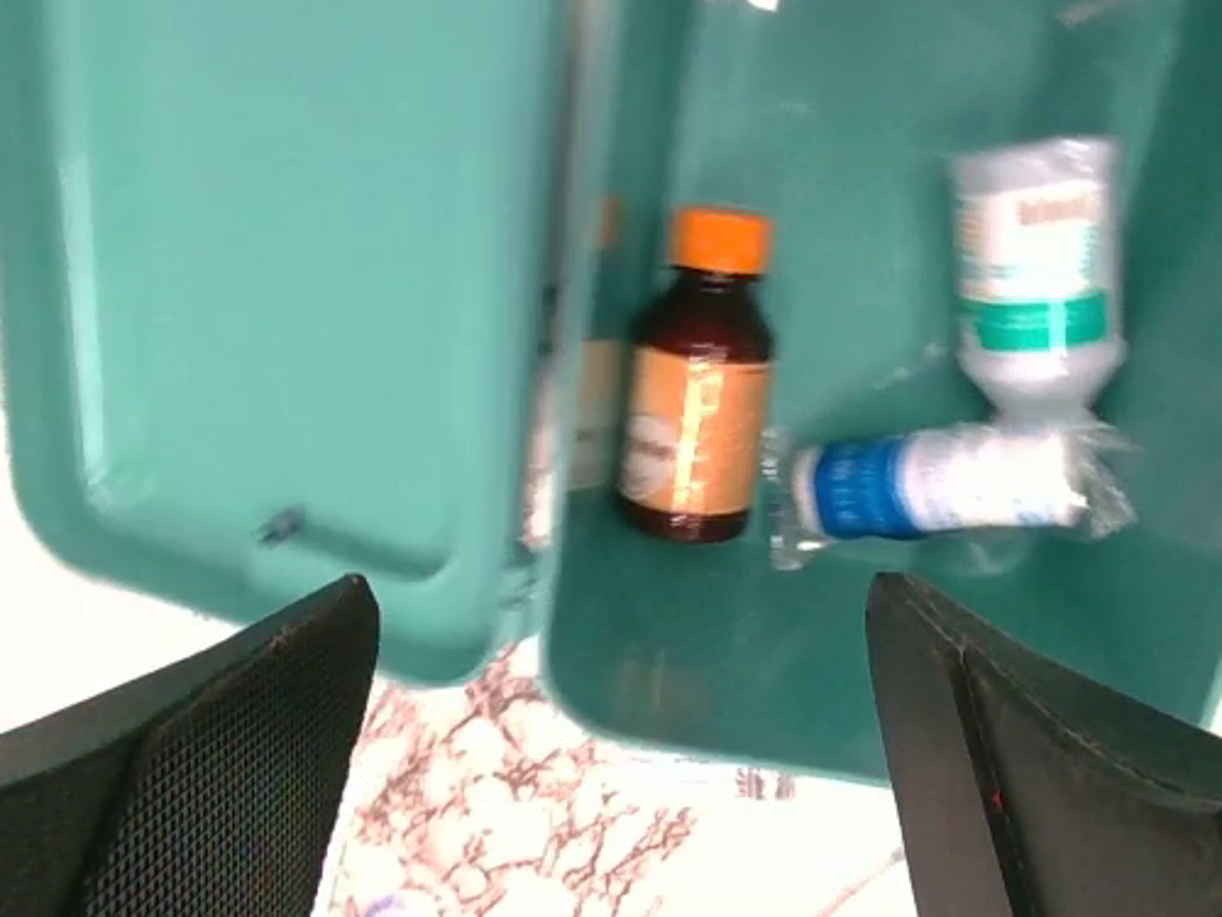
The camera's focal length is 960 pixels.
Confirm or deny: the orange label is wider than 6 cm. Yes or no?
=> no
